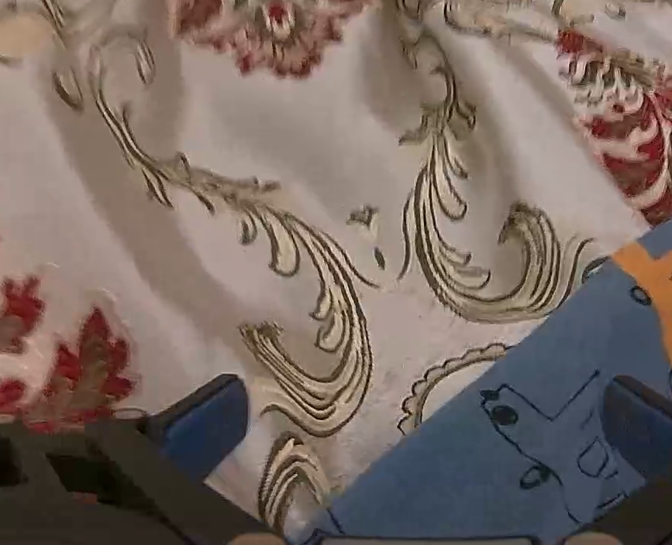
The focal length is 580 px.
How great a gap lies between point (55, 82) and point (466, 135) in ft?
0.57

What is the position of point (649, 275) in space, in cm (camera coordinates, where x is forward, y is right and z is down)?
(20.7, 12.4, 0.3)

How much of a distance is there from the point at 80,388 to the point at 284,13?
0.20m

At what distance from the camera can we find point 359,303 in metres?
0.22

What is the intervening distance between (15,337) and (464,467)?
0.458 feet

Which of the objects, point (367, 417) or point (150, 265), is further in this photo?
point (367, 417)

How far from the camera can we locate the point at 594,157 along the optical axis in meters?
0.24

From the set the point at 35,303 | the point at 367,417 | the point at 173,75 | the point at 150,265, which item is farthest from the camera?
the point at 173,75

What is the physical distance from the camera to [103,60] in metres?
0.20

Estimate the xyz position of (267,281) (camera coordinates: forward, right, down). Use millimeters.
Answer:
(209, -25, 3)

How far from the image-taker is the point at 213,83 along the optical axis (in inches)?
9.77

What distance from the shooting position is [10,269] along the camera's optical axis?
0.489 ft

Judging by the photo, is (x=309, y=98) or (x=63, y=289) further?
(x=309, y=98)

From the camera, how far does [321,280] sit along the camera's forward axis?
22.0 cm

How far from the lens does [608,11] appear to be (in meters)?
0.33

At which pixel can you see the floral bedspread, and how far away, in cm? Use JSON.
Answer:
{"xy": [280, 186], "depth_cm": 23.4}

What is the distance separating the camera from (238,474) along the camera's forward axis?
16.2cm

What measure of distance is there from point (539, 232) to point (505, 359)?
0.194ft
